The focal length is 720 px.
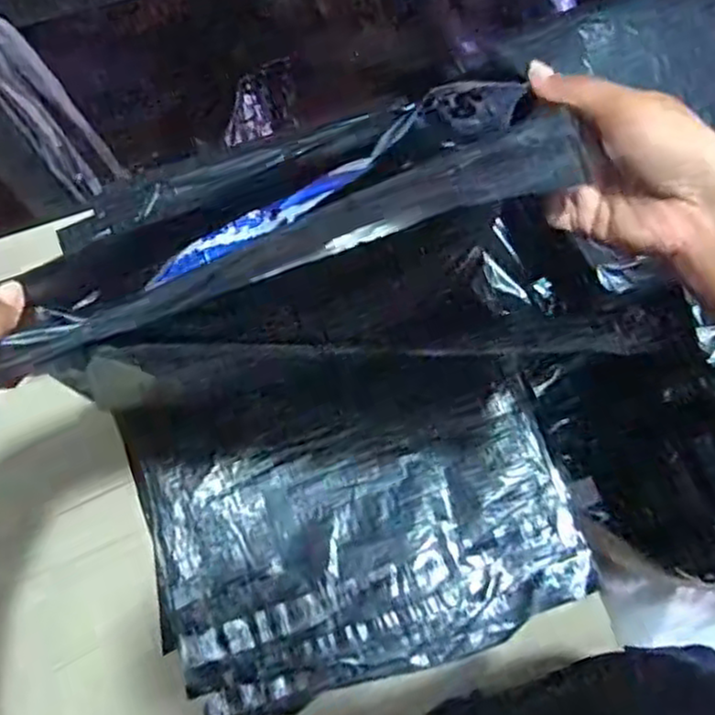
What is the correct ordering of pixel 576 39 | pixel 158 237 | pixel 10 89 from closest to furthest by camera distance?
pixel 10 89
pixel 576 39
pixel 158 237

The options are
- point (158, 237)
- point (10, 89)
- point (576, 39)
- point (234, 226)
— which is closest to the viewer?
point (234, 226)

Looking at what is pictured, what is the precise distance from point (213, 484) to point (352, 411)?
120 millimetres

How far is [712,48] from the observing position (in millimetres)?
560

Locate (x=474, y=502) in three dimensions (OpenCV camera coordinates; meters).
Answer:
(0.090, 0.107, 0.573)

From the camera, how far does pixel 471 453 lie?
580 millimetres

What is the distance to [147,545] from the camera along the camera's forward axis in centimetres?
57.9

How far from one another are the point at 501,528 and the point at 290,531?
15.9 centimetres

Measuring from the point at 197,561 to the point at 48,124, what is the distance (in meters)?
0.356

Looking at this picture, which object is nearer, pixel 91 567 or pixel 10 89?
pixel 10 89

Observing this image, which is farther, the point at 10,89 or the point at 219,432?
the point at 219,432

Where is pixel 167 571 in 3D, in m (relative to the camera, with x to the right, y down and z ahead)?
(-0.140, 0.153, 0.570)

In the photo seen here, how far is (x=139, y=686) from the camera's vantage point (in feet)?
1.814

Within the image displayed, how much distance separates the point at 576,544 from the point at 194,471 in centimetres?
29.4

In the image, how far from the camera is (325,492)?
1.916 ft

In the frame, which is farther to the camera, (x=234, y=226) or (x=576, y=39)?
(x=576, y=39)

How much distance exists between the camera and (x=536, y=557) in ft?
1.840

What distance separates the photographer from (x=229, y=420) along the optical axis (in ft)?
1.949

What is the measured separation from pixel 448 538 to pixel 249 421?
0.585ft

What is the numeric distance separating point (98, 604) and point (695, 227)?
1.574 feet

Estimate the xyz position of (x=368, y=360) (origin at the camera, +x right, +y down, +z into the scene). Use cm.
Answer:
(0.9, 0.0, 59.9)

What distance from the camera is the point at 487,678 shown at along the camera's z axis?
54.5 centimetres

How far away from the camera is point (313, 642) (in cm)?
55.8
